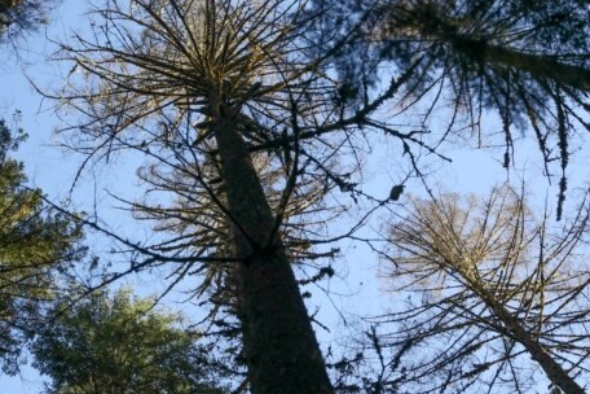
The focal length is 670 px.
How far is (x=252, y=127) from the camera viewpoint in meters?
8.53

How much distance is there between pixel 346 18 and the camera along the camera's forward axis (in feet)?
19.4

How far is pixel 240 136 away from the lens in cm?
758

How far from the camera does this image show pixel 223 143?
24.2ft

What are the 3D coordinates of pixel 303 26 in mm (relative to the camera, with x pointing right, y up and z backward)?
(86, 1818, -7238)

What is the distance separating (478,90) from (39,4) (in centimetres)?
682

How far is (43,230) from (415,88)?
6452 millimetres

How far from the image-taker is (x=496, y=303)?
10.7 m

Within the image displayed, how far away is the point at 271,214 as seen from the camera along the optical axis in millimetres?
5951

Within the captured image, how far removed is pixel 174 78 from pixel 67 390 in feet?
20.0

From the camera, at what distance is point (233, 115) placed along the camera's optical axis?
8435mm

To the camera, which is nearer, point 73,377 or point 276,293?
point 276,293

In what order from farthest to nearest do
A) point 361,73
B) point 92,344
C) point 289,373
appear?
1. point 92,344
2. point 361,73
3. point 289,373

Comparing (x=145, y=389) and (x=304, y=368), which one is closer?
(x=304, y=368)

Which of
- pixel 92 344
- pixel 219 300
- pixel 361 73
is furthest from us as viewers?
pixel 92 344

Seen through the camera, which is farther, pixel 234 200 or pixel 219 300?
pixel 219 300

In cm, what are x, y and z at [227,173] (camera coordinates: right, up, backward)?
(-68, 24, -666)

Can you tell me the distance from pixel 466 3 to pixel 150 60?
15.9ft

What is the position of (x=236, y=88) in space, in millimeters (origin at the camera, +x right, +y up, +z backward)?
(-850, 1554, -9671)

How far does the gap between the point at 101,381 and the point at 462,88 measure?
795cm

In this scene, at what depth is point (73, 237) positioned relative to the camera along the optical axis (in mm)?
10508

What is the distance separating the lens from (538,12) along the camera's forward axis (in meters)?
5.30

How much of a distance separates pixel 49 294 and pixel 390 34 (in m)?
7.45
